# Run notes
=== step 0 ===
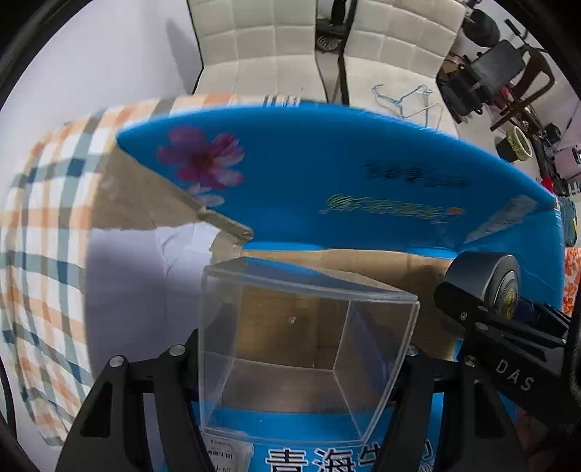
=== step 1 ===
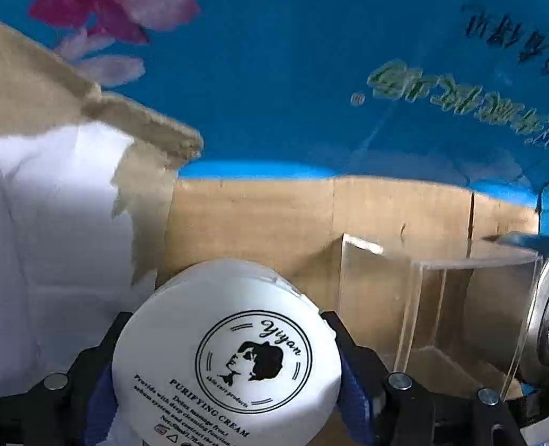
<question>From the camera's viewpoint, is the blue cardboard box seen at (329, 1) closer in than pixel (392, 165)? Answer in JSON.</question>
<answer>{"result": true}</answer>
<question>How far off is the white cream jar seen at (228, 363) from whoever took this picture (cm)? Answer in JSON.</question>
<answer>{"result_cm": 8.3}</answer>
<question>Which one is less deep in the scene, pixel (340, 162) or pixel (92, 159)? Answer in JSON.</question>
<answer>{"result": "pixel (92, 159)"}</answer>
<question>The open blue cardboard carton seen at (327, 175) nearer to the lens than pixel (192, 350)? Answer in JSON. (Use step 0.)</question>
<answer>{"result": false}</answer>
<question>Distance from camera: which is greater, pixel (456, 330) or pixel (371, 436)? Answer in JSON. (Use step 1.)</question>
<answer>{"result": "pixel (456, 330)"}</answer>
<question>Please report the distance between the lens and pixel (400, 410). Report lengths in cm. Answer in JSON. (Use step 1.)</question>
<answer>{"result_cm": 6.7}</answer>
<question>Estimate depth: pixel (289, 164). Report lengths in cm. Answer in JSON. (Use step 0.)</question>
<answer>{"result_cm": 10.5}</answer>
